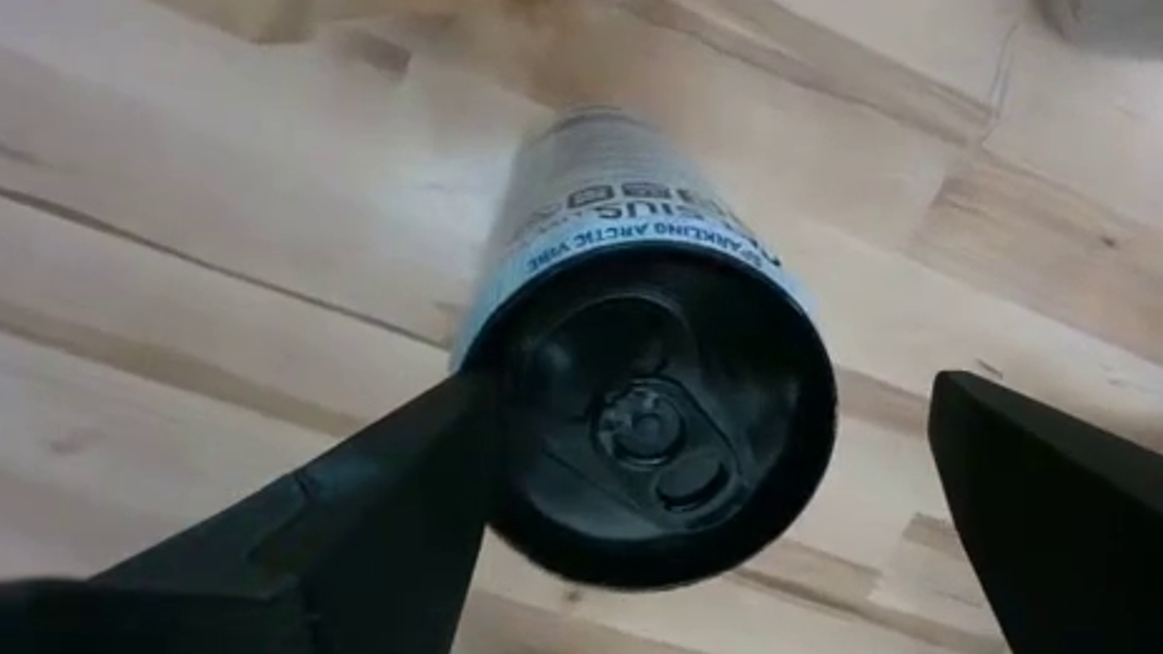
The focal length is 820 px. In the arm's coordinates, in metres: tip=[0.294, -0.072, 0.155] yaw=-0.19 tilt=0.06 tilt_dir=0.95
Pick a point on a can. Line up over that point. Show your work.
Can: pixel (642, 332)
Spot straight below the gripper: (729, 387)
Gap right in the picture ≈ -0.012 m
Gap up in the picture ≈ 0.009 m
Picture right, in the arm's axes = (cos(yaw), sin(yaw)) = (cos(-0.19), sin(-0.19)) = (0.982, -0.189)
Picture up, in the arm's axes = (-sin(yaw), cos(yaw)) = (0.189, 0.982)
Move = gap right * picture right + gap up * picture up = -0.012 * (0.982, -0.189) + 0.009 * (0.189, 0.982) = (-0.010, 0.011) m
Target = tip + move = (0.294, -0.072) + (-0.010, 0.011) = (0.284, -0.061) m
Length of the move = sqrt((-0.010)^2 + 0.011^2) = 0.015 m
Lined up to begin with (within 0.02 m)? 0.015 < 0.02, so yes
